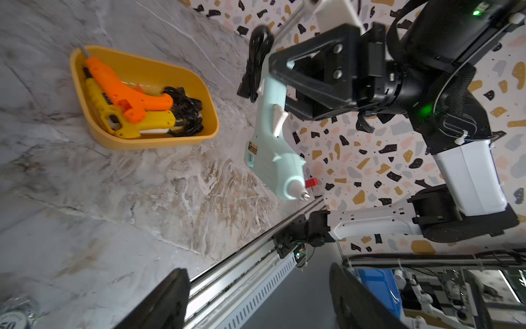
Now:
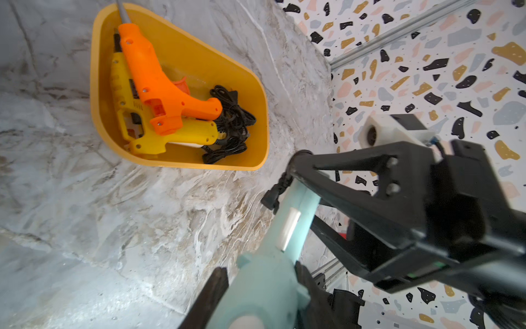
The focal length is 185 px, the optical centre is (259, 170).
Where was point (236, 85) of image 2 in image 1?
[181, 83]
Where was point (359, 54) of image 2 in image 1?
[283, 33]
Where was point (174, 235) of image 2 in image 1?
[165, 197]
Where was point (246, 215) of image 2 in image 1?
[220, 177]
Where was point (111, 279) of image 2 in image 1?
[129, 229]
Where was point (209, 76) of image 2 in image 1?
[158, 81]
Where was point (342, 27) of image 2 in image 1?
[259, 16]
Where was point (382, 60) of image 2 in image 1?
[301, 32]
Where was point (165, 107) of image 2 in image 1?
[130, 103]
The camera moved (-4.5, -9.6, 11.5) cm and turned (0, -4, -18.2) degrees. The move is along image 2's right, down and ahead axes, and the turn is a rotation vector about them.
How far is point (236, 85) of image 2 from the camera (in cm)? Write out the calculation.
Match in image 1: (181, 83)
Lens distortion: small, but non-square pixels can throw off triangulation
Depth by eye: about 34.1 cm
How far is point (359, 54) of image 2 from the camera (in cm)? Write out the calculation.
Match in image 1: (283, 33)
Lens distortion: small, but non-square pixels can throw off triangulation
Depth by eye: about 72.6 cm
